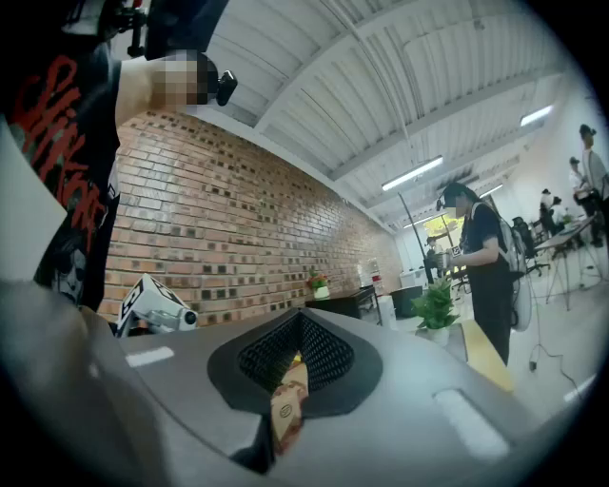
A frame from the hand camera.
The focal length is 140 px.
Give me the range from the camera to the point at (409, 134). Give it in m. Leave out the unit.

1.515

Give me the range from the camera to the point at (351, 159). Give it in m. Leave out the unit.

2.166

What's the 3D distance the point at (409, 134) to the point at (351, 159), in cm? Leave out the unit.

98.5

